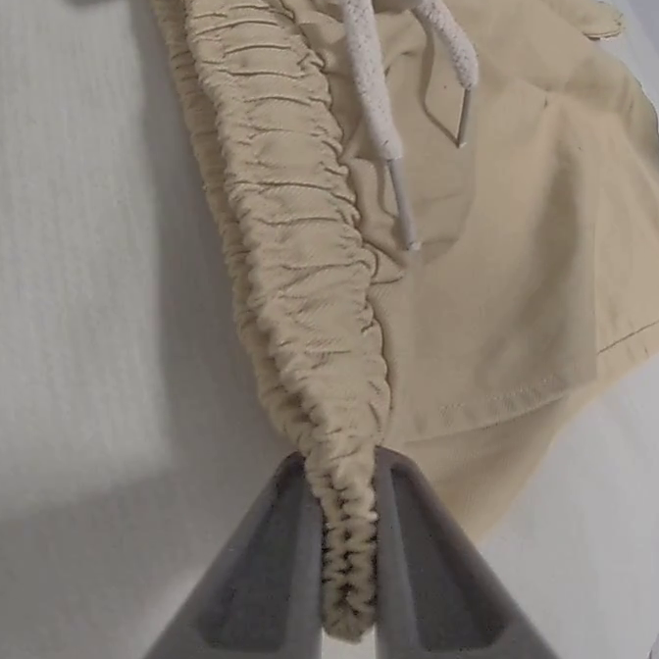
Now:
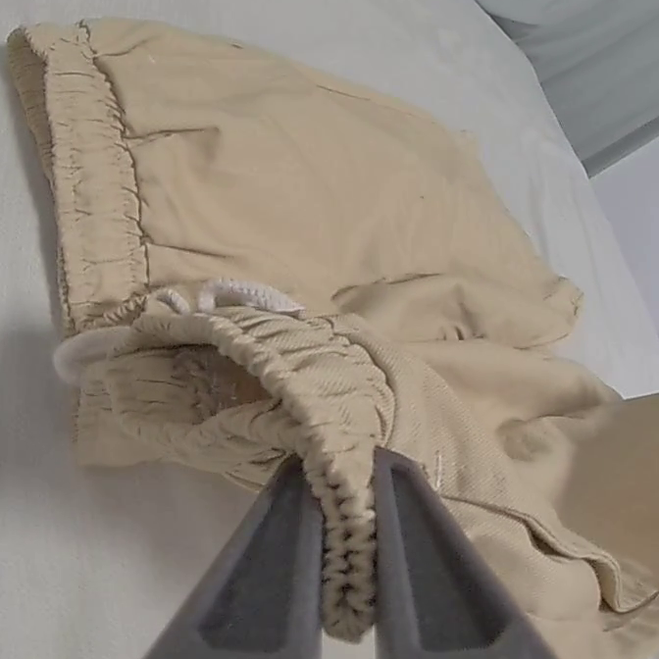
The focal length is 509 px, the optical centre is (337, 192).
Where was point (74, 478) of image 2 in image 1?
[131, 5]
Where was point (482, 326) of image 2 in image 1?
out of view
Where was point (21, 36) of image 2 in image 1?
out of view
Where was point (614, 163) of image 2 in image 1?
out of view
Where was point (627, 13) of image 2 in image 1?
out of view
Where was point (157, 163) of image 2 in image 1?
out of view
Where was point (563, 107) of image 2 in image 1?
out of view
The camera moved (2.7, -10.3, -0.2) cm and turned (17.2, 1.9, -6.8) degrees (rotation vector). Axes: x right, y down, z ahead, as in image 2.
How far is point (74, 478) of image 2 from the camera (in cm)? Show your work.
Match in image 1: (131, 5)
Lens distortion: too large to triangulate
Depth by eye ~ 13.1 cm
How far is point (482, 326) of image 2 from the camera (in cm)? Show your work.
Match in image 1: out of view, so can't triangulate
Depth by eye ~ 31.4 cm
